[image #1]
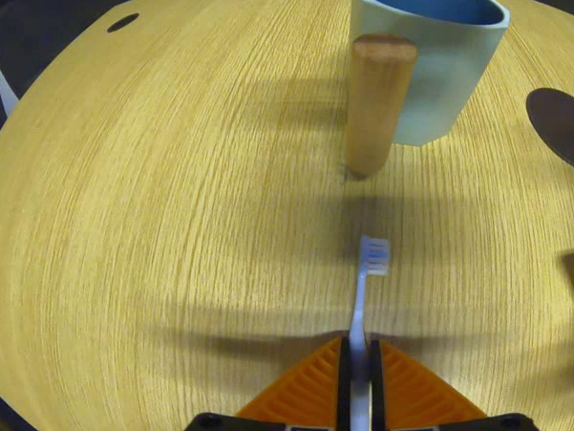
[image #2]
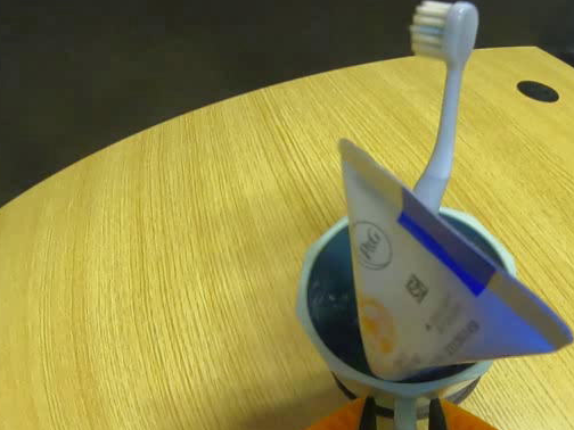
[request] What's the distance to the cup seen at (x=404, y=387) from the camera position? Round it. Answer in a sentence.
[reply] It's roughly 11 cm from the lens.
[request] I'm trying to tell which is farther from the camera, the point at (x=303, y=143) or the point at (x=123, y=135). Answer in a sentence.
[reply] The point at (x=123, y=135) lies farther out.
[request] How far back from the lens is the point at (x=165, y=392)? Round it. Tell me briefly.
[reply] Around 23 cm.
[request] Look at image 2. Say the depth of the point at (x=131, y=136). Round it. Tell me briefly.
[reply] 44 cm or so.
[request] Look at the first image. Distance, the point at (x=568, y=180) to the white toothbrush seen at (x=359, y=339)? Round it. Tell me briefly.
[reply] Roughly 20 cm.
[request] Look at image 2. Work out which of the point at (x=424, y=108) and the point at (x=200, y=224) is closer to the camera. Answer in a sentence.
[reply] That would be the point at (x=200, y=224).
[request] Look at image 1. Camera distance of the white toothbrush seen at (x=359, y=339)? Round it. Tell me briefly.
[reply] Maybe 15 cm.
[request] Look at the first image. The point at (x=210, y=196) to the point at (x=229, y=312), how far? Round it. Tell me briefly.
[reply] About 9 cm apart.
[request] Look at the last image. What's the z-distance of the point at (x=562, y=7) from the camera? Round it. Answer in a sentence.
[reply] The depth is 34 cm.
